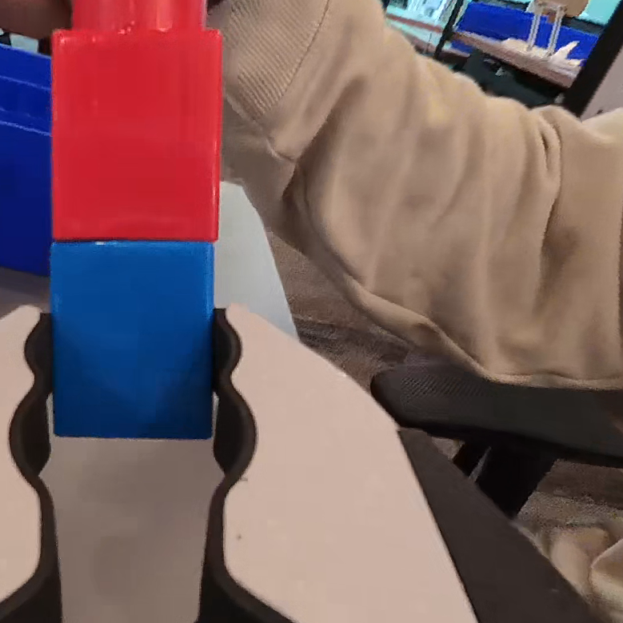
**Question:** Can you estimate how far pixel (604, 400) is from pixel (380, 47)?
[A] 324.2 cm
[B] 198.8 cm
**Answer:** [B]

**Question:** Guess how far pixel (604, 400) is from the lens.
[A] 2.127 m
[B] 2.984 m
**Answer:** [A]

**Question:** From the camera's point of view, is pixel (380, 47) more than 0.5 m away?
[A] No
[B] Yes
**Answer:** [A]

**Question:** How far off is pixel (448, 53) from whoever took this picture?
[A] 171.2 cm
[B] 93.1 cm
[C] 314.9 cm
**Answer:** [C]

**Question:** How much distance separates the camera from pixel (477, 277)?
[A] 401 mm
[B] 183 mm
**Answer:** [A]

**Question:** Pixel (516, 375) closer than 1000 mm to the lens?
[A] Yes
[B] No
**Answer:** [A]

